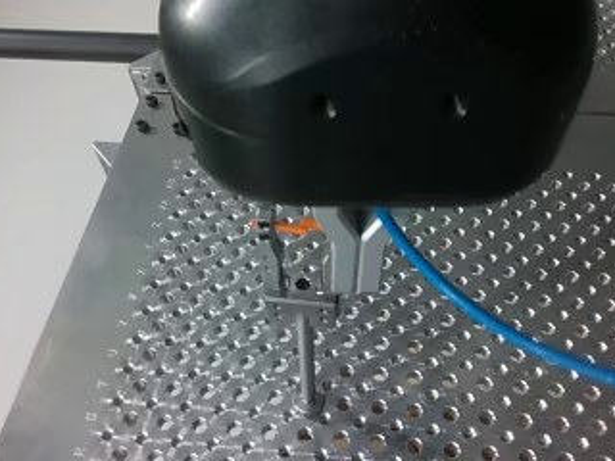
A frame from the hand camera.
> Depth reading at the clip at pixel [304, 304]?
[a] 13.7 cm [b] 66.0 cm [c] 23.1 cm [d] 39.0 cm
c
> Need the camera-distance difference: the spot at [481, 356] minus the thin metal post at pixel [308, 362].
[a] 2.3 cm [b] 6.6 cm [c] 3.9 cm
b
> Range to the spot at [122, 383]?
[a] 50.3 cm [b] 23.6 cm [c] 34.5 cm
c
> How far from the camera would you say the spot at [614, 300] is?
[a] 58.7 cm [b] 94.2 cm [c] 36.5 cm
c
